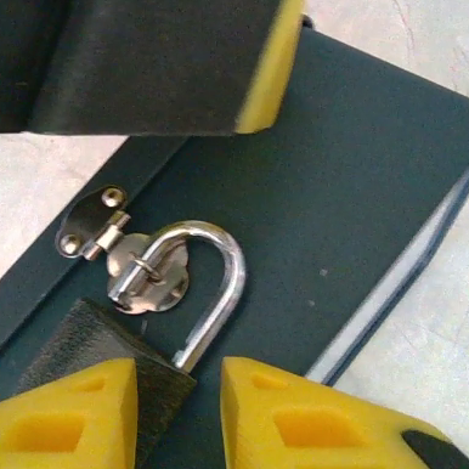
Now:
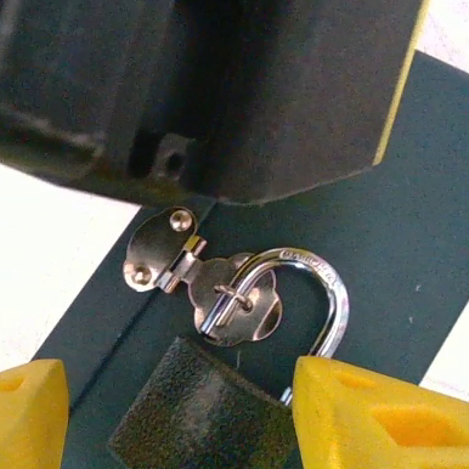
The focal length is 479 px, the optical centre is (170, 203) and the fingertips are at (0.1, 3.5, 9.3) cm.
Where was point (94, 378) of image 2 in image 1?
[10, 341]
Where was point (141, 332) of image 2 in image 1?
[61, 297]
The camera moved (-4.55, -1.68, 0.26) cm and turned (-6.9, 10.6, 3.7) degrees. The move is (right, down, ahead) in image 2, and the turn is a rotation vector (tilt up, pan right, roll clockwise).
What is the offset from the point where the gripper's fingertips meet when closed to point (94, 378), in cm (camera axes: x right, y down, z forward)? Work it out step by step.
Same point in image 1: (10, 341)
Lens distortion: small
Corrected for the turn = (10, 341) rotated by (6.9, -10.6, -3.7) degrees = (-81, 302)
Shift in x = -81 - 94 = -175 px
Pixels from centre = -81 - 170 = -251 px
Depth = (focal length · move right - pixels from centre · move ahead) / shift = (479 · (-4.55) - (-251) · 0.26) / (-175) = (-2179.45 - (-65.26)) / (-175) = -2114.19 / (-175) = 12.1 cm
Right of the camera = (x - centre x) · depth / focal length = (94 - 170) · 12.1 / 479 = -1.9 cm
Down from the camera = (y - centre y) · depth / focal length = (378 - 203) · 12.1 / 479 = 4.4 cm
Offset = (right, down, depth) - fingertips = (-1.9, 4.4, 12.1) - (0.1, 3.5, 9.3) = (-2.0, 0.9, 2.8) cm
Between the fingers? no
